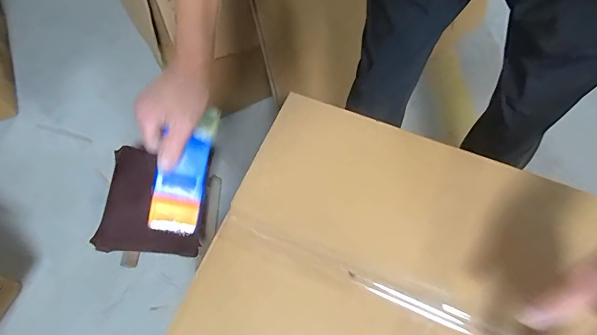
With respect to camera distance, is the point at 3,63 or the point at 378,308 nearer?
the point at 378,308

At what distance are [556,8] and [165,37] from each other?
0.763m

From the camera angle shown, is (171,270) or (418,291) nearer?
(418,291)

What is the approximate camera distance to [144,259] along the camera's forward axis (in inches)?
40.87

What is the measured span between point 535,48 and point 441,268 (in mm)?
339

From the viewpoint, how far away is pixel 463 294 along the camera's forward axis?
16.62 inches

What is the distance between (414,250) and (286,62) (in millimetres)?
661

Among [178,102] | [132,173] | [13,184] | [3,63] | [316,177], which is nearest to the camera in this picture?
[178,102]

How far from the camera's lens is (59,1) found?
1565 millimetres

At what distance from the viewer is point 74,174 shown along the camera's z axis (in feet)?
3.817

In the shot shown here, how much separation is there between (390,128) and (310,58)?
1.800 ft

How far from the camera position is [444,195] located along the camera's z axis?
50.9 cm

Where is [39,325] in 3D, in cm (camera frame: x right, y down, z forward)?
(-68.2, 41.6, 95.1)

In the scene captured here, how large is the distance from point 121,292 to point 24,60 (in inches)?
38.39

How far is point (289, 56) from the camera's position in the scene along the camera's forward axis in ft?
3.271

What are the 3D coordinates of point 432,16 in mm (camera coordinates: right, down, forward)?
(194, -218, 589)

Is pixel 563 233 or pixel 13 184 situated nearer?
pixel 563 233

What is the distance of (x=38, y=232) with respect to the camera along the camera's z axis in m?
1.032

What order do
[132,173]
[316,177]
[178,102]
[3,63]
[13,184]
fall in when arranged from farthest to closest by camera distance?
1. [3,63]
2. [13,184]
3. [132,173]
4. [316,177]
5. [178,102]

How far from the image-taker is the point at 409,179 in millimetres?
524

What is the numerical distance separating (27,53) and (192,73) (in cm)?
135.0

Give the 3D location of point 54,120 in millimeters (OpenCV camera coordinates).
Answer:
(-831, -160, 1277)

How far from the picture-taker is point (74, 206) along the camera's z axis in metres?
1.099
